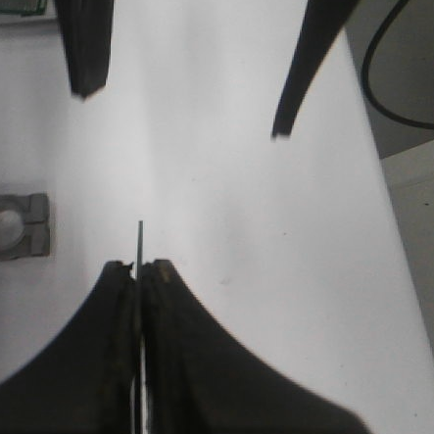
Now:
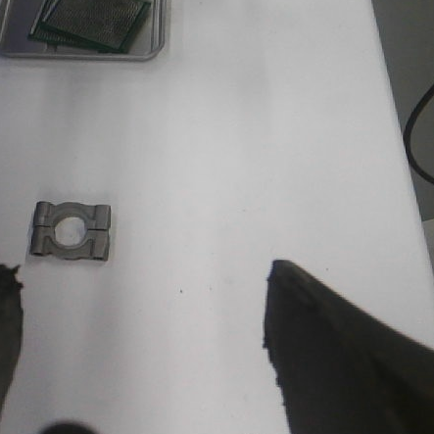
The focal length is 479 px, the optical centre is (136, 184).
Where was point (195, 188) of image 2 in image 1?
[141, 161]
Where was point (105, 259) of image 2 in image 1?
[46, 254]
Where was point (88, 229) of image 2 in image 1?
[25, 223]
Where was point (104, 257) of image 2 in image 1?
[44, 252]
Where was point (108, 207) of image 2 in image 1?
[44, 195]
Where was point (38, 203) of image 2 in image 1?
out of view
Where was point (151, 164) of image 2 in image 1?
[89, 139]
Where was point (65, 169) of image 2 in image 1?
out of view
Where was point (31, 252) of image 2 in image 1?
out of view
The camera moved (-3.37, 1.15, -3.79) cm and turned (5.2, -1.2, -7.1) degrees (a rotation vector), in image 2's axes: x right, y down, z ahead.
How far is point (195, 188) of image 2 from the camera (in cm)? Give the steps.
Same point in image 1: (141, 161)
Lens distortion: small
Corrected for the turn = (141, 161) rotated by (-5.2, 1.2, 7.1) degrees = (151, 206)
Shift in x = 151 - 195 = -44 px
Pixels from centre = 151 - 136 = 15 px
Depth = (focal length * move right - pixels from centre * move ahead) / shift = (479 * (-3.37) - 15 * (-3.79)) / (-44) = (-1614.23 - (-56.85)) / (-44) = -1557.38 / (-44) = 35.4 cm
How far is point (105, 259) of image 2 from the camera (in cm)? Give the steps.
Same point in image 1: (46, 254)
Lens distortion: small
Corrected for the turn = (46, 254) rotated by (-5.2, 1.2, 7.1) degrees = (44, 287)
Shift in x = 44 - 105 = -61 px
Pixels from centre = 44 - 136 = -92 px
Depth = (focal length * move right - pixels from centre * move ahead) / shift = (479 * (-3.37) - (-92) * (-3.79)) / (-61) = (-1614.23 - 348.68) / (-61) = -1962.91 / (-61) = 32.2 cm
